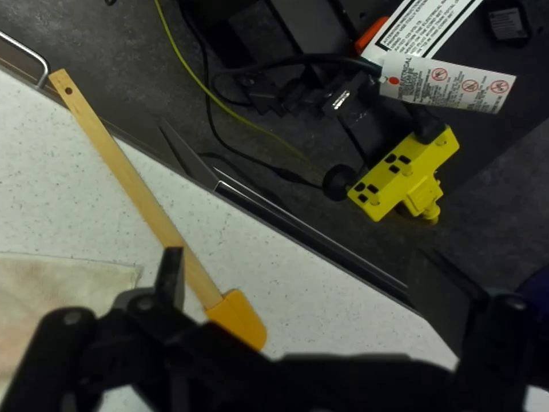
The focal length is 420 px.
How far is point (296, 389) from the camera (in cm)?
7.5
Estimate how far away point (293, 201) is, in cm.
117.2
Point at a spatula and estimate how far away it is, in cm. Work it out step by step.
Pixel: (149, 207)
Endpoints: (62, 101), (260, 348)
Apparent size = √((260 − 62)² + (348 − 101)²) = 317 px
True size ≈ 26.3 cm
Distance = focal length × true size ÷ apparent size = 420 × 26.3 ÷ 317 = 34.8 cm
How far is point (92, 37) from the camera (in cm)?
102.3
